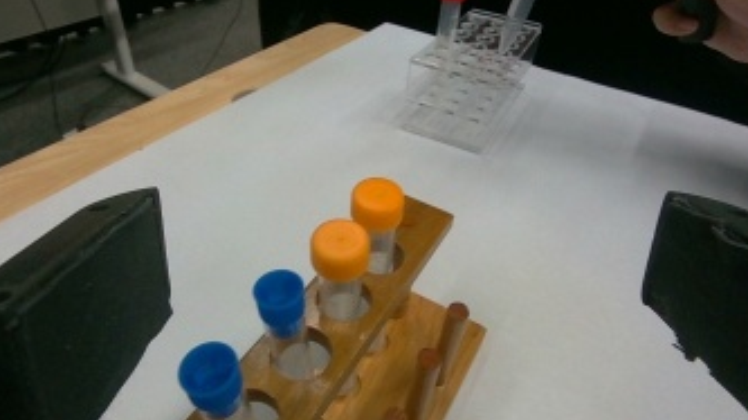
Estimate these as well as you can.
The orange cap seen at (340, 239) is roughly 2.0 centimetres across.
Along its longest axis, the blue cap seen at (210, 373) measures 2.2 centimetres.
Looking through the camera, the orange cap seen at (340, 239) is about 17.1 centimetres away.
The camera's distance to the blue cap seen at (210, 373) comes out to 13.5 centimetres.
